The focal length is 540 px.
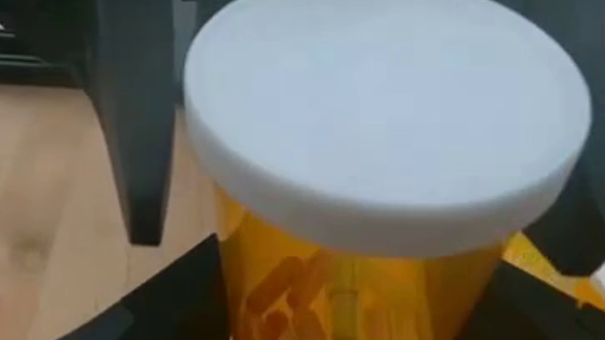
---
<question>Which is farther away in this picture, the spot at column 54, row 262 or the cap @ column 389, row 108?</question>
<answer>The spot at column 54, row 262.</answer>
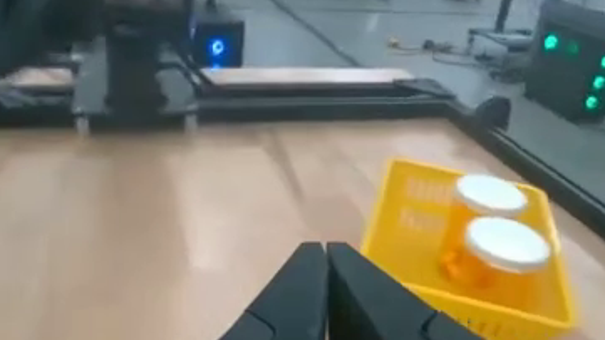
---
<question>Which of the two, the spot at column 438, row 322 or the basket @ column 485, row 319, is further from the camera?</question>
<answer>The basket @ column 485, row 319.</answer>
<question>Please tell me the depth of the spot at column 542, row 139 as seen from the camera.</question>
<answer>3.114 m.</answer>
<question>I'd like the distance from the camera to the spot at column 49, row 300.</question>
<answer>0.318 m.</answer>
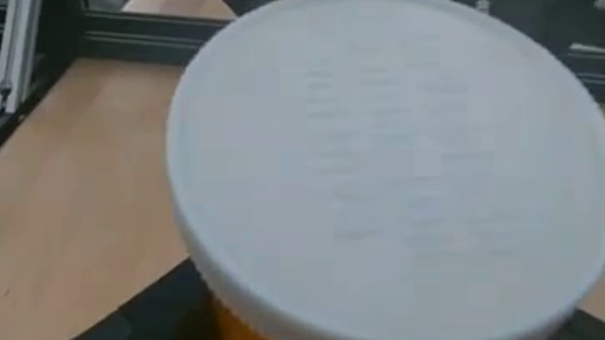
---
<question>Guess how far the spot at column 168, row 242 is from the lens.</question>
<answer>0.335 m.</answer>
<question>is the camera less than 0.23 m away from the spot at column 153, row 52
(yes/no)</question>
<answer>No.</answer>
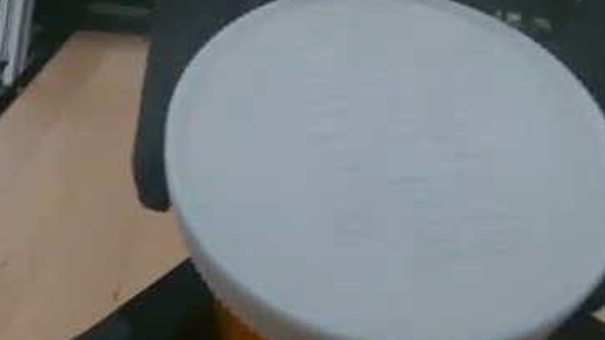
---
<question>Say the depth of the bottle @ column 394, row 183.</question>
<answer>0.053 m.</answer>
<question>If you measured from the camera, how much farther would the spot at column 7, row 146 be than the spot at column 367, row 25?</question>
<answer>0.309 m.</answer>
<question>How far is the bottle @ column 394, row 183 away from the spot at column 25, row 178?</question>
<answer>0.353 m.</answer>
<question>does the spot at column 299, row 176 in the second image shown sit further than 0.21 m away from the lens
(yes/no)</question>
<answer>Yes.</answer>
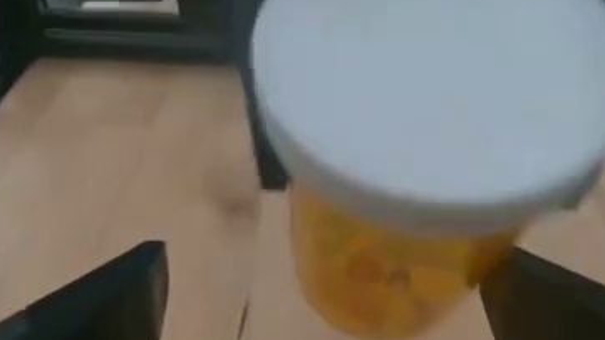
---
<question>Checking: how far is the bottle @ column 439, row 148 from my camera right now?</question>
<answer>0.057 m.</answer>
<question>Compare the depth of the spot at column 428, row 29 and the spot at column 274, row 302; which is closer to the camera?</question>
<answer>The spot at column 428, row 29.</answer>
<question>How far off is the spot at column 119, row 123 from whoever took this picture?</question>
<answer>0.431 m.</answer>
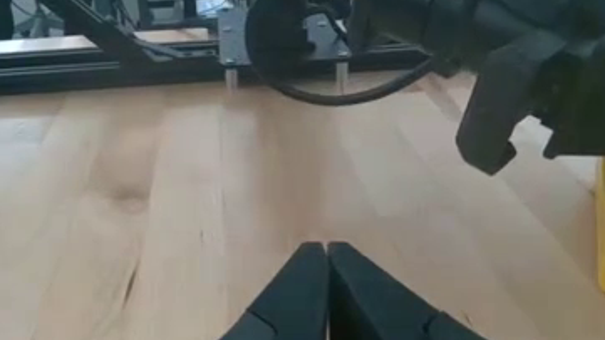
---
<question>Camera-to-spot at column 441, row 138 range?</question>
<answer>0.422 m.</answer>
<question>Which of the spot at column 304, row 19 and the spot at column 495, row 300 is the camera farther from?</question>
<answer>The spot at column 304, row 19.</answer>
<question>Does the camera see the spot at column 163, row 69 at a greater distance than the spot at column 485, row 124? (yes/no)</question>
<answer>Yes.</answer>
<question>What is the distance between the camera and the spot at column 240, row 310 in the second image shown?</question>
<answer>0.331 m.</answer>
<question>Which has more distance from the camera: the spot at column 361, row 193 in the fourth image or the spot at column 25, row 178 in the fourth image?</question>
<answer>The spot at column 25, row 178 in the fourth image.</answer>
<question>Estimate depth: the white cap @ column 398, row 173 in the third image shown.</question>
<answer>0.046 m.</answer>
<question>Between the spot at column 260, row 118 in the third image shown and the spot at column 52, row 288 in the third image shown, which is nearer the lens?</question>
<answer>The spot at column 260, row 118 in the third image shown.</answer>
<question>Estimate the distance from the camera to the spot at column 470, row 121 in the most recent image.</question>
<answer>0.227 m.</answer>
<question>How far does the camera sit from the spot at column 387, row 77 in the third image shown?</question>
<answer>0.051 m.</answer>
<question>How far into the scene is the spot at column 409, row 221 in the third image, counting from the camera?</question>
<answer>0.043 m.</answer>
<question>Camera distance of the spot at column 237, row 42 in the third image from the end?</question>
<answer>0.061 m.</answer>
